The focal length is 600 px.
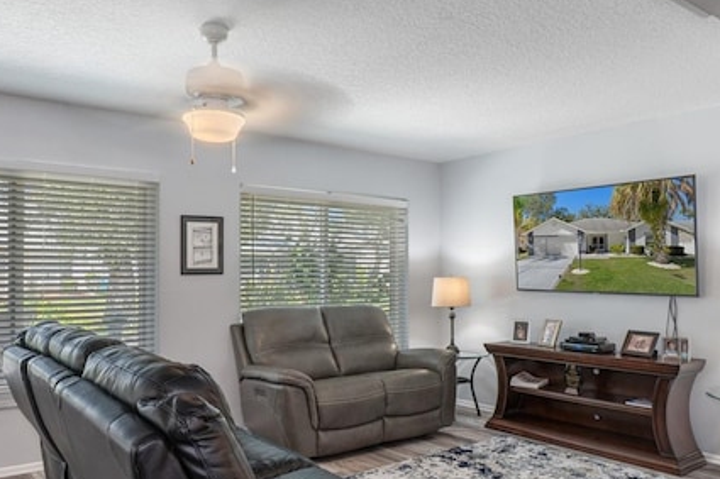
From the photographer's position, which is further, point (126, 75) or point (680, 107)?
point (680, 107)

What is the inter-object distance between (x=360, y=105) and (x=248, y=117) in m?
0.83

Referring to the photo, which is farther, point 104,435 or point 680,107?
point 680,107

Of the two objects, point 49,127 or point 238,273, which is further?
point 238,273

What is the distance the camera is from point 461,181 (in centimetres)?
597

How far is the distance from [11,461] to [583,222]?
444 centimetres

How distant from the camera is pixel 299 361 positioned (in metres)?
4.55

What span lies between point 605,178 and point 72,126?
3.94m

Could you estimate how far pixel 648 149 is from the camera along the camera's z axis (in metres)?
4.60

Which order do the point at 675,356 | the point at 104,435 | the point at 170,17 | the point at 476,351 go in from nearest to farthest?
the point at 104,435 → the point at 170,17 → the point at 675,356 → the point at 476,351

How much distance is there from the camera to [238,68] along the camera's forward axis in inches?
131

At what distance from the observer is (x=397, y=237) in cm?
585

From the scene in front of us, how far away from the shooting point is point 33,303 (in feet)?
12.4

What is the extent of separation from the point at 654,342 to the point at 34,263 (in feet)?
13.9

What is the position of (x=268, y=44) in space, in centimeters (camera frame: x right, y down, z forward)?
(-46, -96, 303)

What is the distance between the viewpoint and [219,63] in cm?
311

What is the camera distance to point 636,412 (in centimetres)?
405

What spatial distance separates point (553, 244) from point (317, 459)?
2598 mm

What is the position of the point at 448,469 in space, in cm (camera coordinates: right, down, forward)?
(56, 148, 380)

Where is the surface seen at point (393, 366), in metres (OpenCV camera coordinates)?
(0.28, 1.07, 4.99)

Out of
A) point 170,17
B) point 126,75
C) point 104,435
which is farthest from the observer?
point 126,75

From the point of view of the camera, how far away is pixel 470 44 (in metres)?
3.11

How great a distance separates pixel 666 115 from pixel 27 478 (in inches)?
196
